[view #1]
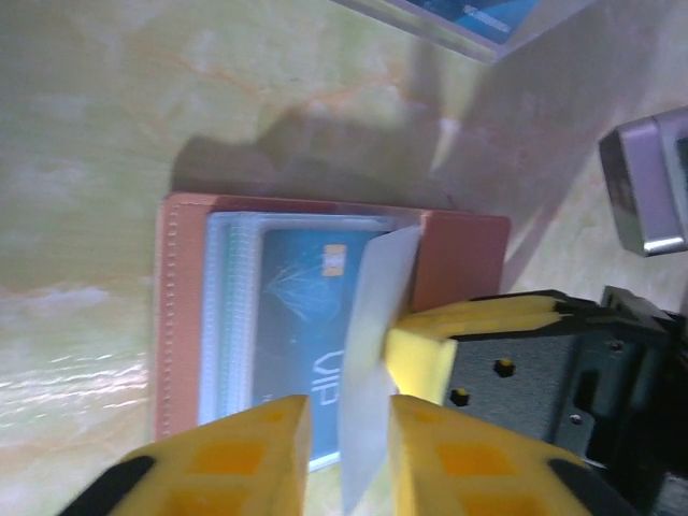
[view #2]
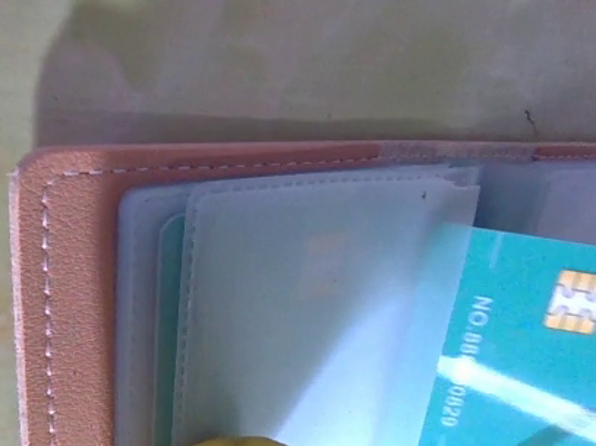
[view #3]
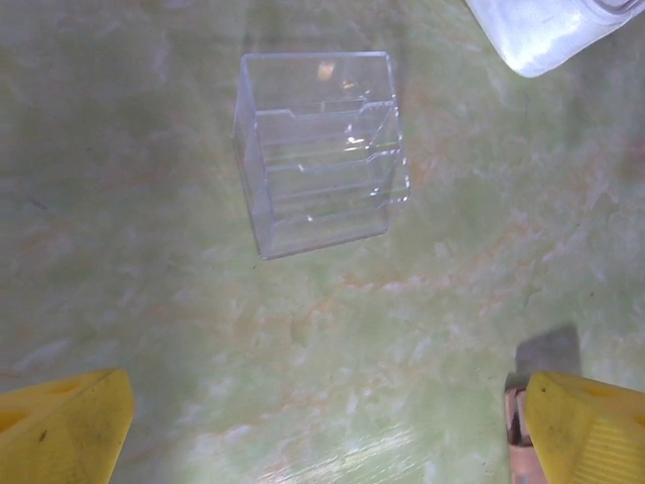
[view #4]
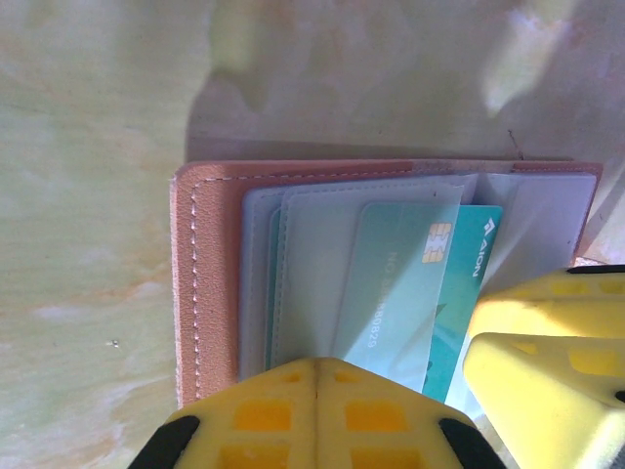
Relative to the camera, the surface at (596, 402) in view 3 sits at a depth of 73 millimetres.
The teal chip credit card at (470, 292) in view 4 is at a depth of 118 millimetres.
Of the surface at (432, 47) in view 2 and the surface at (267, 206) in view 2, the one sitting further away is the surface at (432, 47) in view 2.
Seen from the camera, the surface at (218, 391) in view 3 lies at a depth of 257 millimetres.
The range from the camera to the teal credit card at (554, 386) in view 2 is 111 millimetres.
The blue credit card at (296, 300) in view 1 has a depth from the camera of 137 millimetres.
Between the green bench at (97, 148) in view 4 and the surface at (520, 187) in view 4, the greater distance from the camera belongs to the surface at (520, 187) in view 4.
